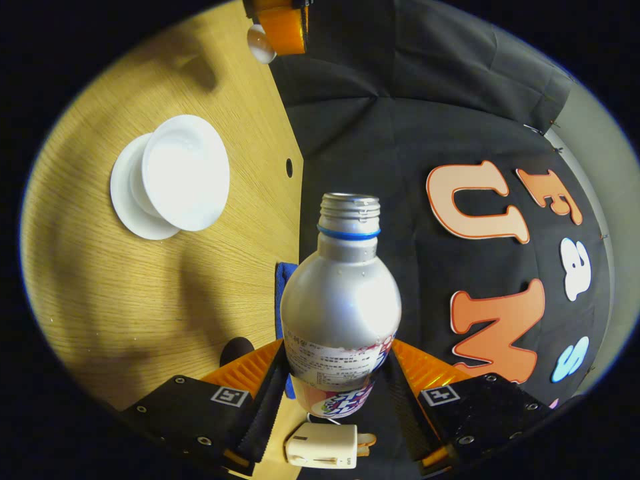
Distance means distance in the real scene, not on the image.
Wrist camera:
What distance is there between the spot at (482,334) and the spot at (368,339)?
Approx. 0.457 metres
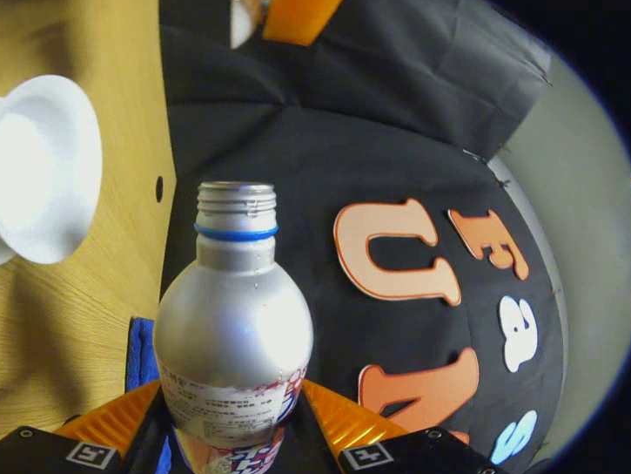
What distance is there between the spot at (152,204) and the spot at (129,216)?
Approx. 0.110 metres
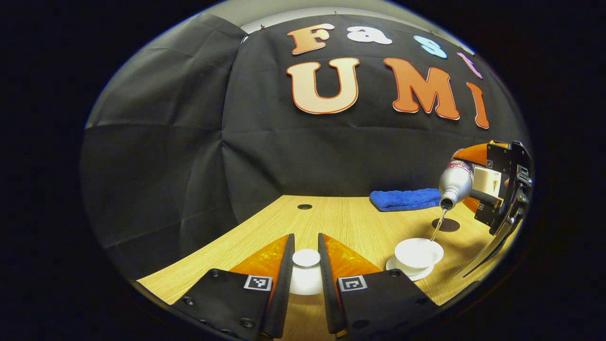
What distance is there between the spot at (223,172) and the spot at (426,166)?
Approx. 0.919 metres
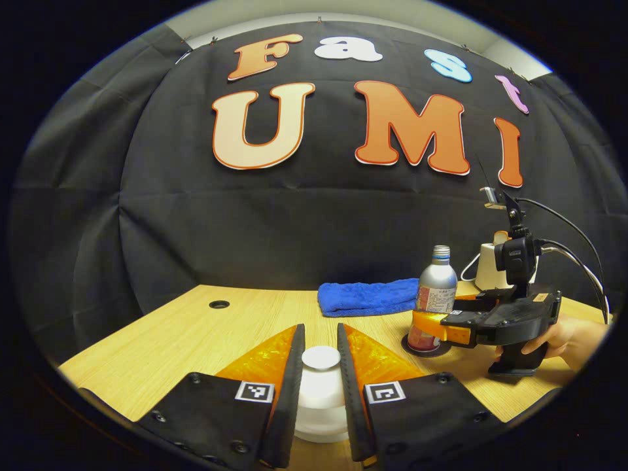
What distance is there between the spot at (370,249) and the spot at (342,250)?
Approx. 0.080 metres
